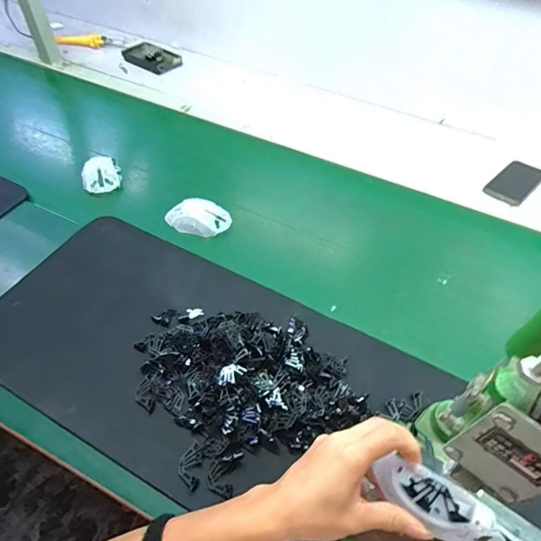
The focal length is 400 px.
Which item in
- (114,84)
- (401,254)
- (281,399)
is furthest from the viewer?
(114,84)

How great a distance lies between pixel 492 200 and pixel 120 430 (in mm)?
786

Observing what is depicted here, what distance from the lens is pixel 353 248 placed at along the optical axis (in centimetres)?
71.9

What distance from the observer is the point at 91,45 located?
112.6cm

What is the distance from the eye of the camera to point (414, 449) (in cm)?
32.8

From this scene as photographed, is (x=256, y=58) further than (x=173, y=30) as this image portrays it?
Yes

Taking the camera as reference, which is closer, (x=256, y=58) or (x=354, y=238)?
(x=354, y=238)

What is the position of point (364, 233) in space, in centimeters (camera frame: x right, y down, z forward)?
(18.2, -7.1, 77.1)

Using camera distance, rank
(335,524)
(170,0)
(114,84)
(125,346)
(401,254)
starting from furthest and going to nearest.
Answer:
(170,0) → (114,84) → (401,254) → (125,346) → (335,524)

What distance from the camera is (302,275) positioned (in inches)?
25.32

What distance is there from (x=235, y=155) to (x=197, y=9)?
71.0 cm

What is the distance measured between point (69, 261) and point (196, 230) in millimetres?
202

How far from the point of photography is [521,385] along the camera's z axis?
0.720ft

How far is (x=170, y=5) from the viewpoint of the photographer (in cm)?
124.5

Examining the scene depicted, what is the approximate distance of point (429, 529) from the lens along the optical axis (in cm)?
31.5

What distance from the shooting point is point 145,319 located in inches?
22.27

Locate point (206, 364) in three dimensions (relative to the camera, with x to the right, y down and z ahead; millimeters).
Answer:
(-82, 120, 512)

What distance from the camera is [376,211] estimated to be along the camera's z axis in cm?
79.6

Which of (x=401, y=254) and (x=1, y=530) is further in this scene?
(x=1, y=530)

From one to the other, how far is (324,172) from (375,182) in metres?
0.11

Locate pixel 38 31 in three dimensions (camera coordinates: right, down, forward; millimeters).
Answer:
(-683, -703, 1180)

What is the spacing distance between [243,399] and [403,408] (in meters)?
0.20

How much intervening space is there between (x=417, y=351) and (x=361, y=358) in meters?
0.09
